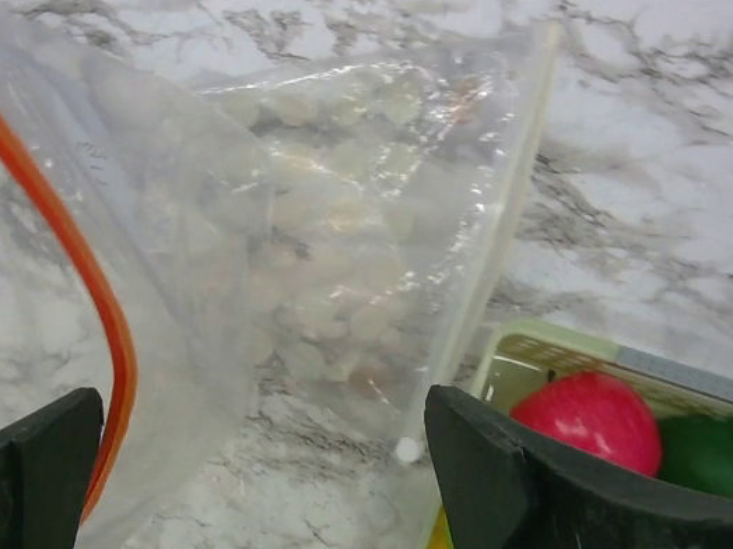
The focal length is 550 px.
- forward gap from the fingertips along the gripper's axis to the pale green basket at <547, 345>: 105 millimetres
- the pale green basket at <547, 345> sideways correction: right 154 millimetres
